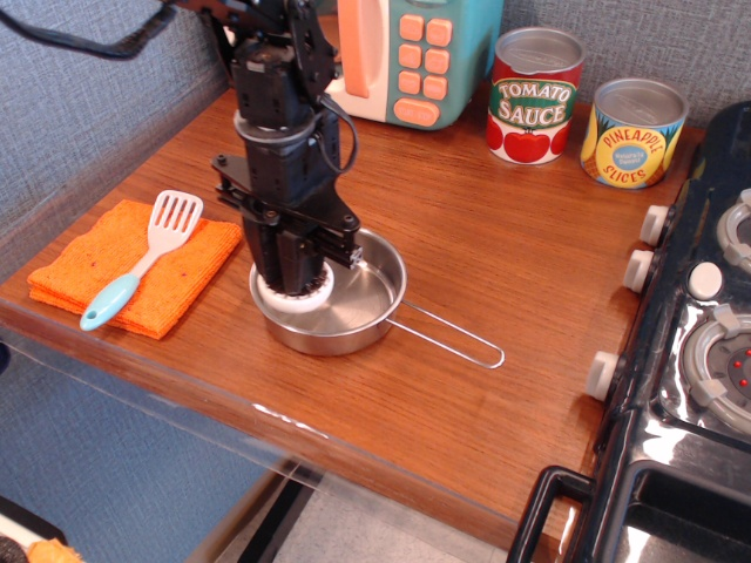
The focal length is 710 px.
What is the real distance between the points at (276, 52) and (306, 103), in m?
0.028
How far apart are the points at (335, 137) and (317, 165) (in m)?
0.018
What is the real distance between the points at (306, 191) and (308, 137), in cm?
3.2
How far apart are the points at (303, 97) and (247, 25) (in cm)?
4.9
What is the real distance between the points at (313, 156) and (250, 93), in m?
0.051
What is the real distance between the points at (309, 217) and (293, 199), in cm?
1.4
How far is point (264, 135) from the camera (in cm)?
34.7
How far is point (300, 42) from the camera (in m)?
0.316
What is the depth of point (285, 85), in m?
0.332
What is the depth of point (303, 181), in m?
0.378
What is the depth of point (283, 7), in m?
0.301
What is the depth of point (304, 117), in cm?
35.8
